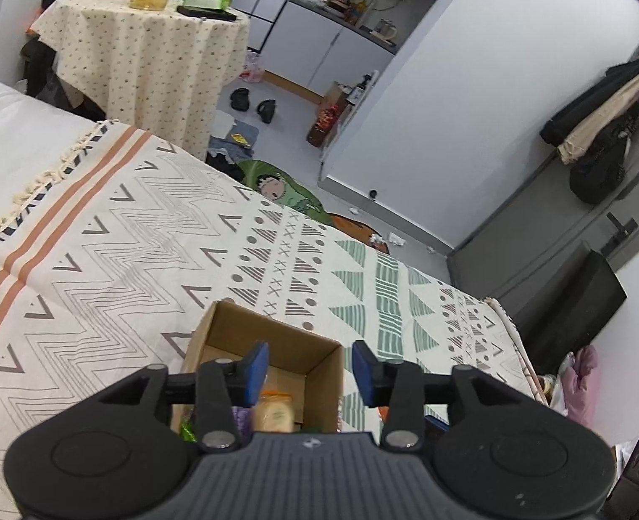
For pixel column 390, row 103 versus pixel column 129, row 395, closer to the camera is pixel column 129, row 395.
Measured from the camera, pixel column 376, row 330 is 52.5 cm away.
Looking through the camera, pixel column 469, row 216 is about 162.9 cm away.
